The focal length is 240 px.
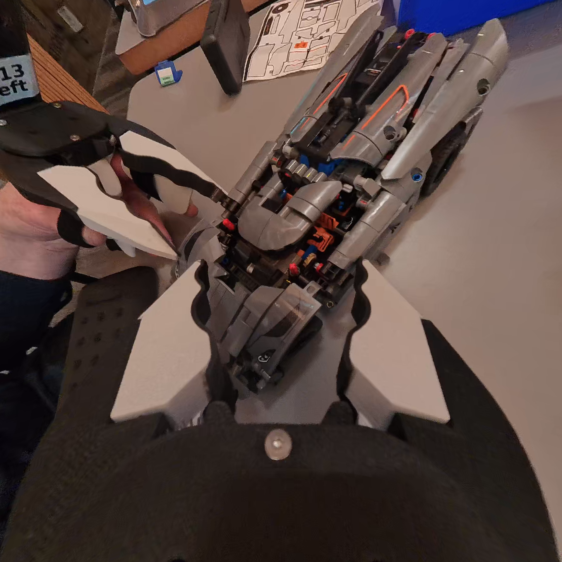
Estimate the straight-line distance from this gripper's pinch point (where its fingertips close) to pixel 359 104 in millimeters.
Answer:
107

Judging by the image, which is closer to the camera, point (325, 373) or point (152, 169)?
point (325, 373)

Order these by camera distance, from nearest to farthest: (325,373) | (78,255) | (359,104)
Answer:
(359,104) → (325,373) → (78,255)

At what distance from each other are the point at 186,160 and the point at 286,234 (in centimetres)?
12.0

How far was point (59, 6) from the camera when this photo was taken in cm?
218.2

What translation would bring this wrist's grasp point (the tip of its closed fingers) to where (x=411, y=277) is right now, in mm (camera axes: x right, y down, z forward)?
(97, 12, 23)

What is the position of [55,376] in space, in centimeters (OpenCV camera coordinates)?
(-33.0, 14.0, 34.5)

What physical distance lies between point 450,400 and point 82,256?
387mm

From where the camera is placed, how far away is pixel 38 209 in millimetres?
180

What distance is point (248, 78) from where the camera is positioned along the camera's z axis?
0.998ft

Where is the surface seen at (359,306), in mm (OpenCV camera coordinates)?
(34, 11, 104)

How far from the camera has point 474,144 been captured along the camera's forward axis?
7.47 inches

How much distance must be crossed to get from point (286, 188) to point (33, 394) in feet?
1.443

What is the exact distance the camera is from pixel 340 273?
150 mm

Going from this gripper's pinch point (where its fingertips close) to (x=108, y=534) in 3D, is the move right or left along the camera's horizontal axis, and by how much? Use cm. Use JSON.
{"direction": "left", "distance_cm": 2.8}

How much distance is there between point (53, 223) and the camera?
0.610ft

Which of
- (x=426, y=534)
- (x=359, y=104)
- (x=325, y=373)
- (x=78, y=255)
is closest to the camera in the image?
(x=426, y=534)

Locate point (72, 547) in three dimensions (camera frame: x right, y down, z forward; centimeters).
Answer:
(-3.3, 4.2, 3.7)

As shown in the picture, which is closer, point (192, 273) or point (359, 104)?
point (192, 273)

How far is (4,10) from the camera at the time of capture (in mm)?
132

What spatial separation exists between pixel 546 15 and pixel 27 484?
416 mm

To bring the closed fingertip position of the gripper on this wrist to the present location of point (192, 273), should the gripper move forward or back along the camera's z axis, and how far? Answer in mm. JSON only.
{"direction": "back", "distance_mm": 40}

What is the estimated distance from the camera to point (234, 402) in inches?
7.35

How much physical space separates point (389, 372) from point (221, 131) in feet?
1.084

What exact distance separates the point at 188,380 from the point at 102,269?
295mm

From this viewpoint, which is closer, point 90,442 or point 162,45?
point 90,442

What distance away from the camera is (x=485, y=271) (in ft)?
0.530
